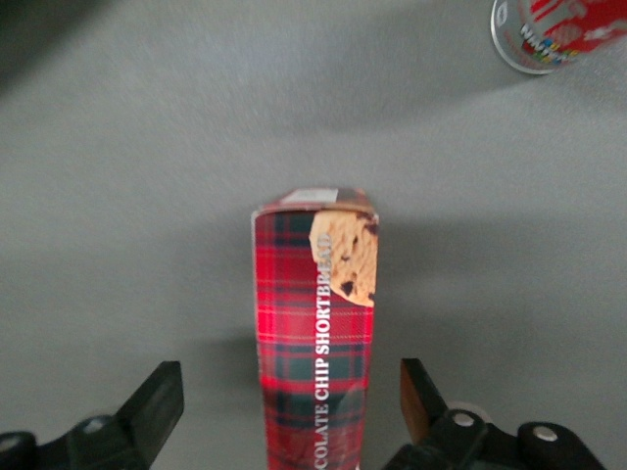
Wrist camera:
How far from the camera would you say point x=476, y=325 is? Answer in centimetres.
Answer:
21.8
Tell me how far it is between point x=25, y=182 and point x=484, y=360. Answer in centimetres.
Answer:
27.4
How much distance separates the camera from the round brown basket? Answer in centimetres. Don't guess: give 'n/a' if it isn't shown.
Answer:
n/a
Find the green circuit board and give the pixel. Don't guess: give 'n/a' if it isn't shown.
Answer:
n/a
